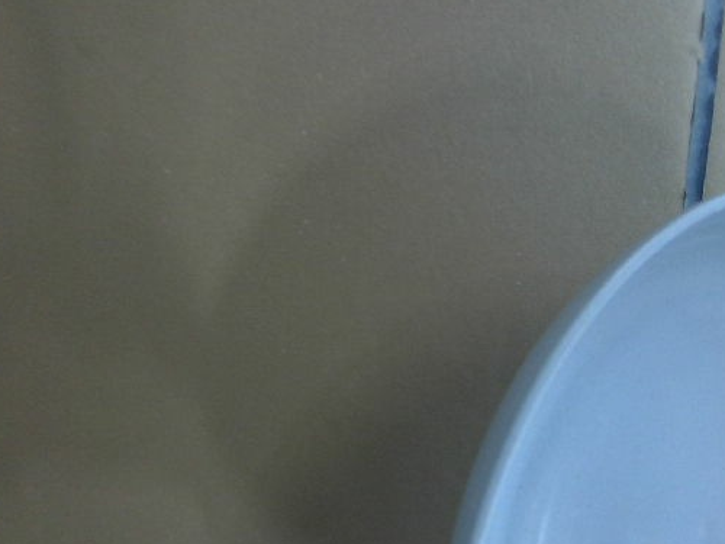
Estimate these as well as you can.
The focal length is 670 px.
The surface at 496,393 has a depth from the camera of 8.3 inches.
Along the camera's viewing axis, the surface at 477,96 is 7.6 inches out.
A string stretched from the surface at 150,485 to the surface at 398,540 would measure 3.0 inches.
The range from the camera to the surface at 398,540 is 8.0 inches.
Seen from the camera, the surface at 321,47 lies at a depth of 6.9 inches.
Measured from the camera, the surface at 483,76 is 7.6 inches away.
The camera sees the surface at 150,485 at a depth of 6.9 inches.
